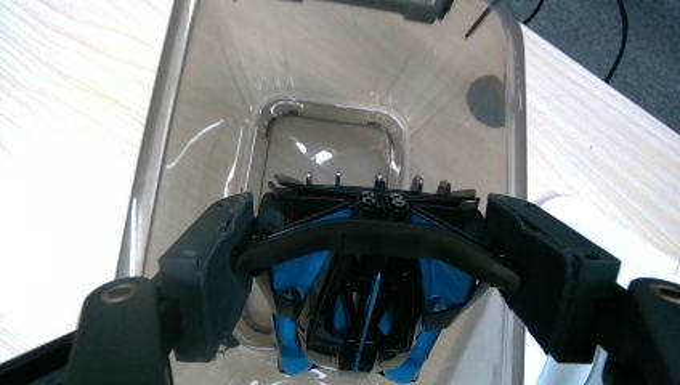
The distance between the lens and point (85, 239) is 0.251 meters.
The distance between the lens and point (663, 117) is 1.044 meters.
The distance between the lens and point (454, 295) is 0.087 meters.
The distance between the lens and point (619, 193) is 0.305 meters.
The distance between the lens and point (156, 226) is 0.133 meters.
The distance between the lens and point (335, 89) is 0.287 meters.
